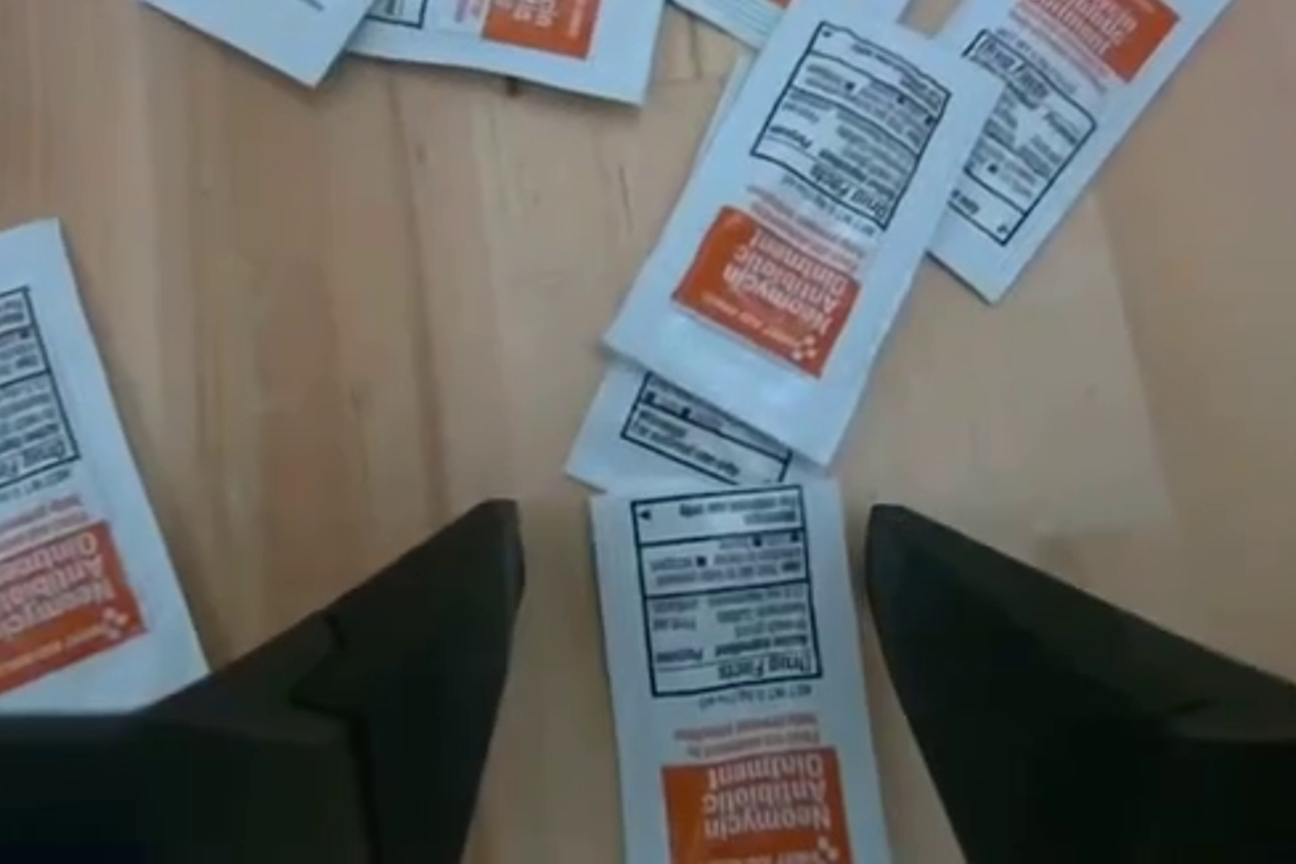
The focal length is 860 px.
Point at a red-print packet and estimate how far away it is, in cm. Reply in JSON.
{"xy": [724, 576], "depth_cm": 9.8}
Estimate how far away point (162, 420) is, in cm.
9.4
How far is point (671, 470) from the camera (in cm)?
9.9
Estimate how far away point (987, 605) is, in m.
0.078
